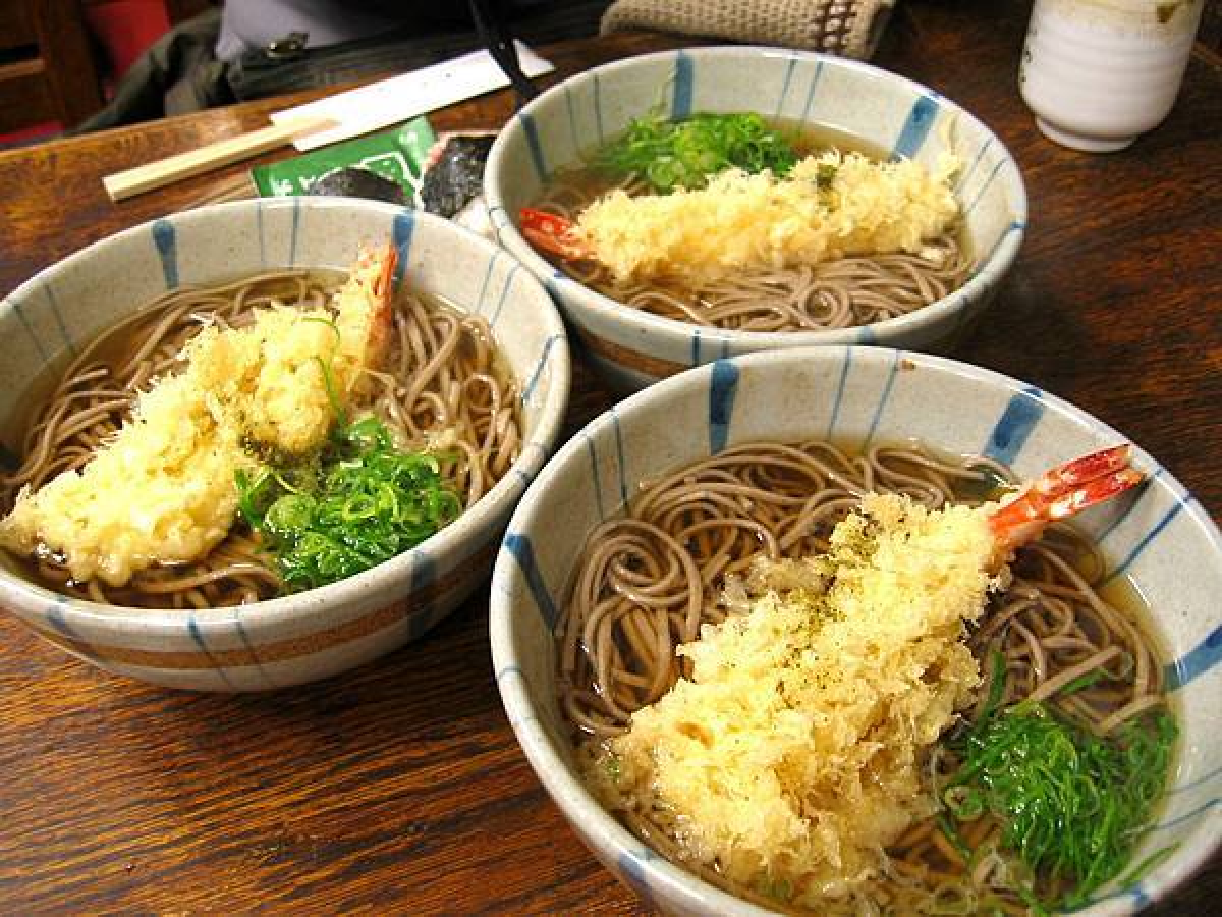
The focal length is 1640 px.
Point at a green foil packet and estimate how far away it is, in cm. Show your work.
Position in the image: (355, 153)
Endpoints: (255, 182), (434, 141)
Apparent span = √((434 - 255)² + (182 - 141)²) = 184 px
Real span ≈ 6.9 cm
Depth = focal length · real span / apparent span = 1640 · 6.9 / 184 = 61.5 cm
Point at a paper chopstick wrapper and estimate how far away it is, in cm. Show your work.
Position in the image: (408, 96)
Endpoints: (273, 123), (544, 60)
Apparent span = √((544 - 273)² + (123 - 60)²) = 278 px
Real span ≈ 11.0 cm
Depth = focal length · real span / apparent span = 1640 · 11.0 / 278 = 64.9 cm
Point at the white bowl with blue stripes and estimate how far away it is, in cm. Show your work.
Position in the image: (779, 96)
Endpoints: (485, 190), (1023, 186)
Apparent span = √((1023 - 485)² + (190 - 186)²) = 538 px
Real span ≈ 19.1 cm
Depth = focal length · real span / apparent span = 1640 · 19.1 / 538 = 58.2 cm
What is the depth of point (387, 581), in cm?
42.7
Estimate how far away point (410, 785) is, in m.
0.45
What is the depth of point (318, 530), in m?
0.46
